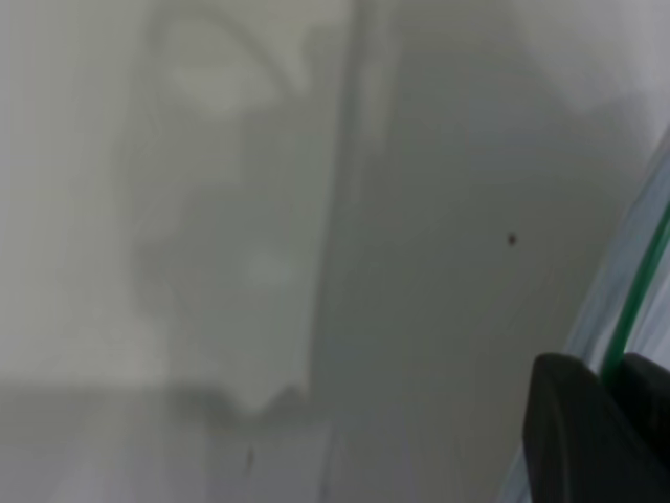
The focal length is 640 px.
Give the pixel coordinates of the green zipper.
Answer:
(641, 288)

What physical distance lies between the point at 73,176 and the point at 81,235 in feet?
0.064

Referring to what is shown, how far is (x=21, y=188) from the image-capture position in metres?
0.206

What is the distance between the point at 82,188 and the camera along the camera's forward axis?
0.690ft

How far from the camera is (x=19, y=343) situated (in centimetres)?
19.6

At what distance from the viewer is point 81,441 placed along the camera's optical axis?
19.8 centimetres

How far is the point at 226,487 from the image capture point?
21.1cm

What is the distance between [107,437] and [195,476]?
0.100 ft

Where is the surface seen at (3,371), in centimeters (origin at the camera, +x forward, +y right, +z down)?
(19.3, -10.1, 3.4)

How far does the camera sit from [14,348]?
0.196 meters

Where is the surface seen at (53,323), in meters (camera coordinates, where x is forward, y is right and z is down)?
(0.201, -0.089, 0.020)

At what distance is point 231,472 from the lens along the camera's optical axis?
0.695 ft

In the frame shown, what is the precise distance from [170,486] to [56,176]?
0.348 feet

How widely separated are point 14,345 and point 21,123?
71 millimetres

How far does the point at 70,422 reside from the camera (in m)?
0.198
